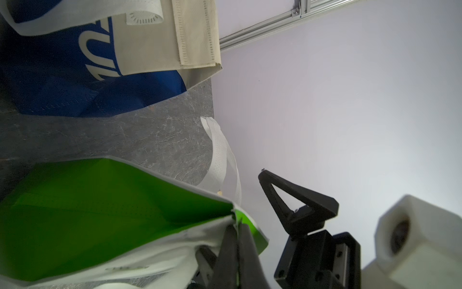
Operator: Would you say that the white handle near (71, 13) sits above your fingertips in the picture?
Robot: yes
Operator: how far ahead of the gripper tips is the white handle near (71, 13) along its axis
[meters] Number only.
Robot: 0.091
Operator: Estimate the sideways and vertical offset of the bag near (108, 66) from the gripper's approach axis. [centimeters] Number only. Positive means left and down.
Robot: [+10.7, -7.9]
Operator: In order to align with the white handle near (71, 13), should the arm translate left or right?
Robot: left
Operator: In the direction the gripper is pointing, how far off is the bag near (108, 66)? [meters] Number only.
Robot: 0.090
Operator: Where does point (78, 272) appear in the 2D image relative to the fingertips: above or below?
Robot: below
